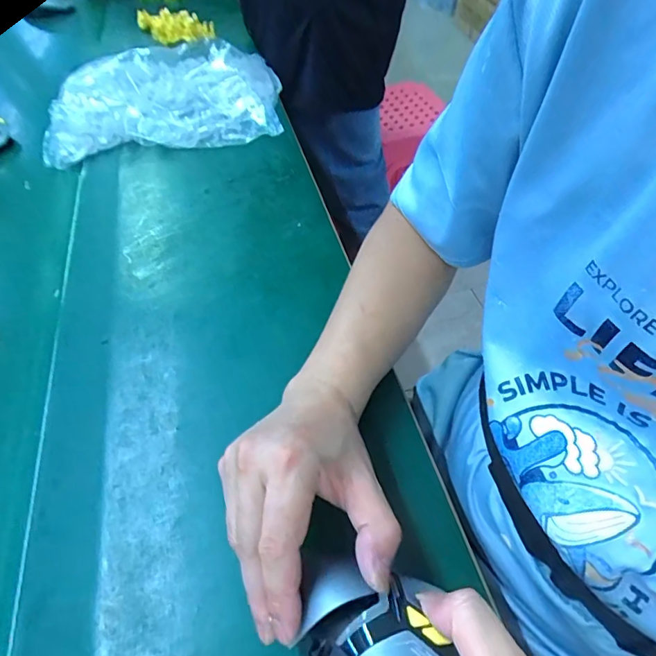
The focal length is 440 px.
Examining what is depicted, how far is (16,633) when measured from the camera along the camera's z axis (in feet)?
0.922

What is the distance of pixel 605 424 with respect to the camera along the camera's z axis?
0.876 ft

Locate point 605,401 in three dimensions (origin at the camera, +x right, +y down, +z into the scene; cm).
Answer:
(16.4, 4.4, 26.0)

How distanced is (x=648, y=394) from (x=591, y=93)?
153mm

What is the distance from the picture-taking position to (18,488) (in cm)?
35.2

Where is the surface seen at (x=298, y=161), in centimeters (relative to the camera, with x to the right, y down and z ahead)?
(-4.0, -22.8, 60.2)

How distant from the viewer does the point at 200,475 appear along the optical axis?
0.340 meters

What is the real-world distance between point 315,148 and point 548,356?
2.304 ft

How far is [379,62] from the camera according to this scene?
0.804m

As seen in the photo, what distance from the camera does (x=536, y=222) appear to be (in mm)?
256

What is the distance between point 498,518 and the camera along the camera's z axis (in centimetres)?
33.3

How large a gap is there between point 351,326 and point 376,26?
2.210 ft

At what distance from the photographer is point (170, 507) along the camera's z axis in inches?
12.86

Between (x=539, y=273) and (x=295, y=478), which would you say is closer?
(x=295, y=478)

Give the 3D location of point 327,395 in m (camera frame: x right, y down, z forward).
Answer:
(0.000, 0.047, 0.308)

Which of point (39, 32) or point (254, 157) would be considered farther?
point (39, 32)

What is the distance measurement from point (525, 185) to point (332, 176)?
702 mm

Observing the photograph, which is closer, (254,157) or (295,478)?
(295,478)

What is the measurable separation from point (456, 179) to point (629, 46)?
120mm

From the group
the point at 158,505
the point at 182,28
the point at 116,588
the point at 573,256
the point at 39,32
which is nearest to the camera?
the point at 573,256

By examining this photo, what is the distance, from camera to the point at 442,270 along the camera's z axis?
15.13 inches

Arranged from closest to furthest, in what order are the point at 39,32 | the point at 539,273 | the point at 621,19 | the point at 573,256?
the point at 621,19 → the point at 573,256 → the point at 539,273 → the point at 39,32

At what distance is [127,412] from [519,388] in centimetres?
31.4
